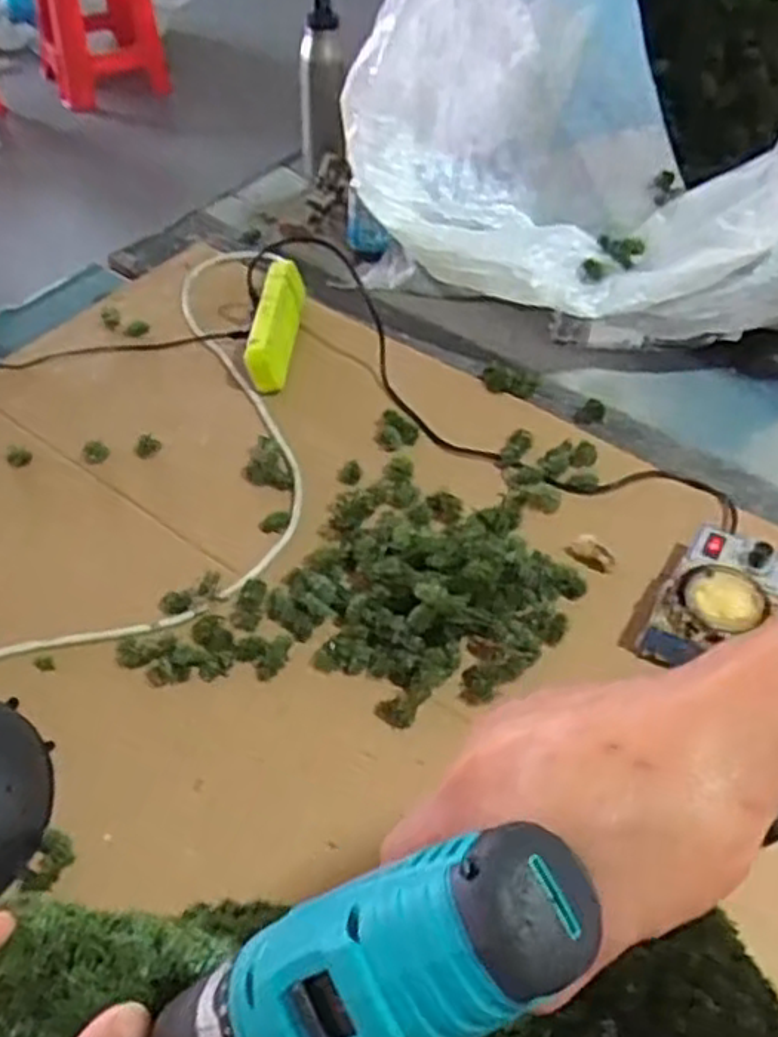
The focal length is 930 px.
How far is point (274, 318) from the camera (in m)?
1.091
